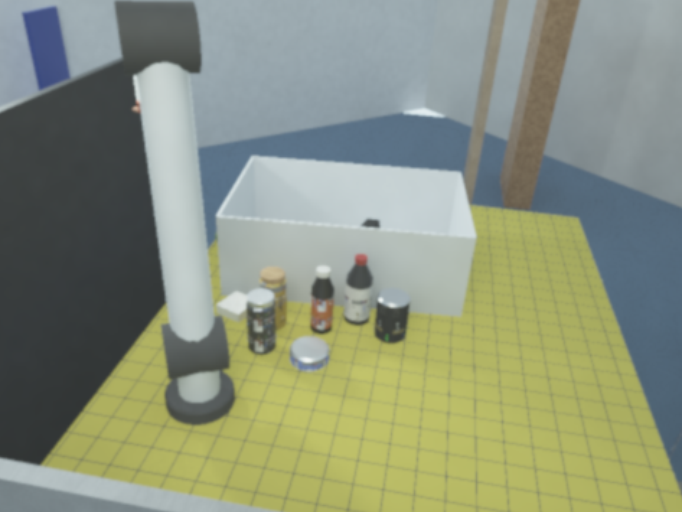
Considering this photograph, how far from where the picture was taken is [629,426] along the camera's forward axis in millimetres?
1153

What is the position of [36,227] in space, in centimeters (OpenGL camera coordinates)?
(-69.8, 6.6, -135.2)

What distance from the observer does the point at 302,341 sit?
4.200 feet

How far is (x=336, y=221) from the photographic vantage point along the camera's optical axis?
179.3 cm

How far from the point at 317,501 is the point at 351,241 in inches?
23.85

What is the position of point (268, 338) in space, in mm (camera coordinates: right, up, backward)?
(-156, -177, -1263)

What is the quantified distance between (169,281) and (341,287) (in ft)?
1.73

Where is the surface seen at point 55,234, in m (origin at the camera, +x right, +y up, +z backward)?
(-0.690, 0.052, -1.424)

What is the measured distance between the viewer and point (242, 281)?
4.777 feet

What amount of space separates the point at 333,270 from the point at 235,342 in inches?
11.38

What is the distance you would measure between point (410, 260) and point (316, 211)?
0.48 meters

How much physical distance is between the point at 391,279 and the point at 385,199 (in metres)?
0.40

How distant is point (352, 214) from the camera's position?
1777mm

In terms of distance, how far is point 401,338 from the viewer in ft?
4.40

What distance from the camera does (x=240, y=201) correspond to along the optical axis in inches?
62.27

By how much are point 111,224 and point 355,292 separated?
0.78 m

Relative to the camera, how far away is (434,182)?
170.6 centimetres

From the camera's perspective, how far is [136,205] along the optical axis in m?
1.81
